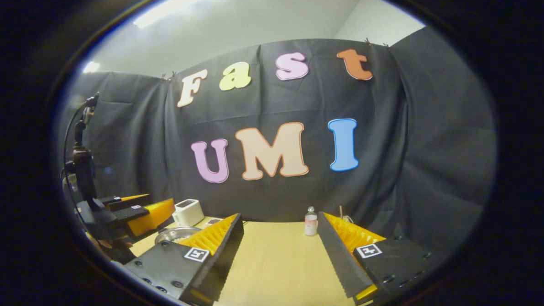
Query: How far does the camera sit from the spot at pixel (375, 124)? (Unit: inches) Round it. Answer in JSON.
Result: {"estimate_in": 26}
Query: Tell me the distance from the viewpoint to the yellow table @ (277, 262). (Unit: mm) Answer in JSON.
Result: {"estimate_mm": 442}
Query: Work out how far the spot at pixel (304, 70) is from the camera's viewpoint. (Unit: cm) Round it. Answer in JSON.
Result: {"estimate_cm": 74}
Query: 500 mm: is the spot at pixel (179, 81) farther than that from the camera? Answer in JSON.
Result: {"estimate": true}
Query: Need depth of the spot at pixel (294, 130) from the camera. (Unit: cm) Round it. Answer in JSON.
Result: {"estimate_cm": 76}
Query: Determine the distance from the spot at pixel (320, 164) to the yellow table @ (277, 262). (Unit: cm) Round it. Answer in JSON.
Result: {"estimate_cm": 59}
